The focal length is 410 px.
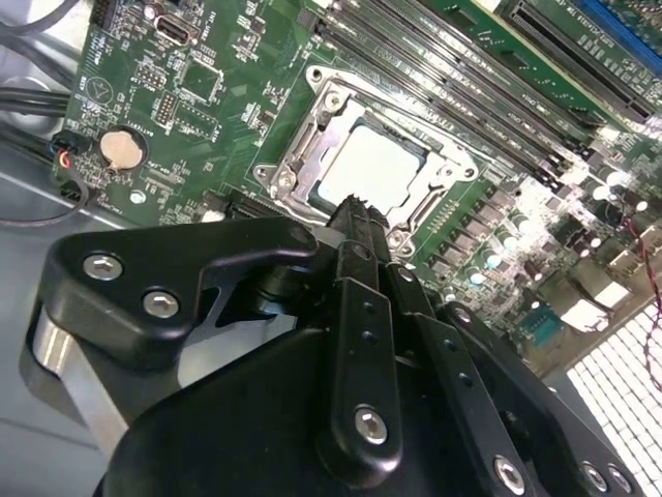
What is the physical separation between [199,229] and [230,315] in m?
0.02

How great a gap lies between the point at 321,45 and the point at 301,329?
0.479 ft

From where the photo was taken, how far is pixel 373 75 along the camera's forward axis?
190 millimetres

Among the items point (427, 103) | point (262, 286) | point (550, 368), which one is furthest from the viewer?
point (550, 368)

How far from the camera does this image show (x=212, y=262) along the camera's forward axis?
0.278 ft

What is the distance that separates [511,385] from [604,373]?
174mm

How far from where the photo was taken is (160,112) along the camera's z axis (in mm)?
199

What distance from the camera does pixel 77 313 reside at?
2.58 inches

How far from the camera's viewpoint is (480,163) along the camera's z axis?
0.705ft

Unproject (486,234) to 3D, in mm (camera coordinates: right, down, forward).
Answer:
(91, -7, 237)

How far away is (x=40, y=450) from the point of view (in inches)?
5.01

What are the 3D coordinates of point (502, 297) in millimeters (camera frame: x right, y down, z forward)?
(111, 33, 261)

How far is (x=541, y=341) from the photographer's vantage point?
0.27m

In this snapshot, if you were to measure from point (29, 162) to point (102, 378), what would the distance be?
0.700 ft

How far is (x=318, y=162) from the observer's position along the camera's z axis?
205 mm

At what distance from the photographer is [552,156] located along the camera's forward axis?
208mm

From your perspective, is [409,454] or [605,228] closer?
[409,454]

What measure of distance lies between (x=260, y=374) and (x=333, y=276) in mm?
41

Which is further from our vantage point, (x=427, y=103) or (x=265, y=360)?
(x=427, y=103)

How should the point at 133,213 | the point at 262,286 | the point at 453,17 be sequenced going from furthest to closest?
the point at 133,213, the point at 453,17, the point at 262,286

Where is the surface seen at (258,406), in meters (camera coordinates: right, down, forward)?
(-0.011, 0.025, 0.065)

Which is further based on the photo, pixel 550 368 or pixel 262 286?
pixel 550 368

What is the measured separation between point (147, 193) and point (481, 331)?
0.18 meters
